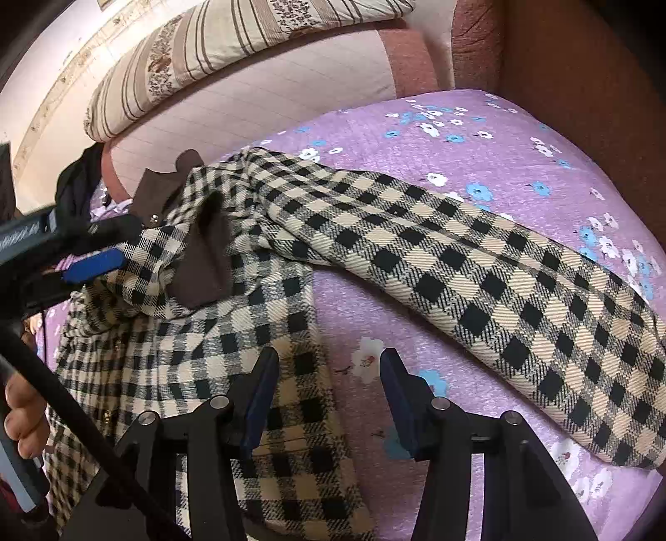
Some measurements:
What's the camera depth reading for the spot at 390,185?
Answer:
19.0 cm.
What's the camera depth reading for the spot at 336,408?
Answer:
13.1 cm.
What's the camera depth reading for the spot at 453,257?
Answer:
12.9 cm.
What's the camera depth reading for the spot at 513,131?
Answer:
22.9 cm.
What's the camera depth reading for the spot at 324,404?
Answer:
13.2 cm.
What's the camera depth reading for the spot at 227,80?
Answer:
32.7 cm.
